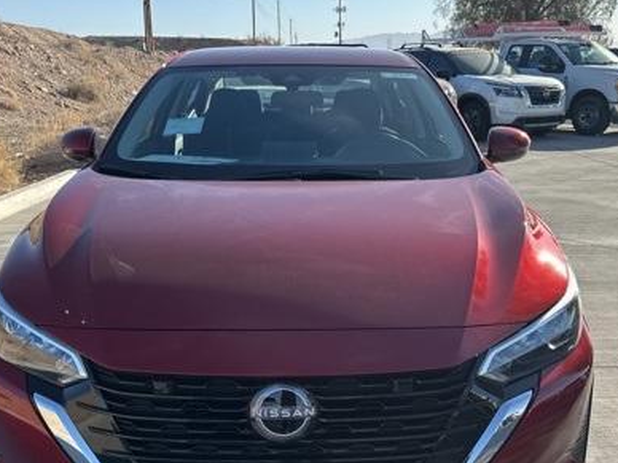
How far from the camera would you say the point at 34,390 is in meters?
2.38

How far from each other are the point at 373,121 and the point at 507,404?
78.1 inches

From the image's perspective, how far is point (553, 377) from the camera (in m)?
2.45

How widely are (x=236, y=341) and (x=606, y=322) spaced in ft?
11.7

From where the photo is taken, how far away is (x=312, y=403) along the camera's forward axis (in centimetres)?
226

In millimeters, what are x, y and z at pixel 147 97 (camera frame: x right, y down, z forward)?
(-804, -663, 4245)

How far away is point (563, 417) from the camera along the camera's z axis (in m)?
2.44

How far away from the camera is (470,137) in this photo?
154 inches

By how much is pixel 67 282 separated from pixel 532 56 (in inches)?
647

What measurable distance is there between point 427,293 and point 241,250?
2.07ft

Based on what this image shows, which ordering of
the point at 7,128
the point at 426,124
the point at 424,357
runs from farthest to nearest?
the point at 7,128
the point at 426,124
the point at 424,357

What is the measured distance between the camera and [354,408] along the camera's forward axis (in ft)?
7.45

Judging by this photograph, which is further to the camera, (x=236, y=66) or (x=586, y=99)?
(x=586, y=99)

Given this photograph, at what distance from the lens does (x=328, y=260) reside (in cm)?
266

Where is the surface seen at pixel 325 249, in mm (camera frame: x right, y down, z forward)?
(54, 58, 2732)

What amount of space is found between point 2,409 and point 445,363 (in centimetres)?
129

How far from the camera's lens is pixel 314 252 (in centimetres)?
271

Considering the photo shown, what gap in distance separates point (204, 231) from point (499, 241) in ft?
3.27

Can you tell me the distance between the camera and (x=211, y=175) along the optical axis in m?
3.51

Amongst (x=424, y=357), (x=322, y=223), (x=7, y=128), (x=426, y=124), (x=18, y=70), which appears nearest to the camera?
(x=424, y=357)

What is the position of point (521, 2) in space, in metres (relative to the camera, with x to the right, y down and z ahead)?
(10.44, -11.23, 42.18)

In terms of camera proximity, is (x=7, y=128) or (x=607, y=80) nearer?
(x=607, y=80)
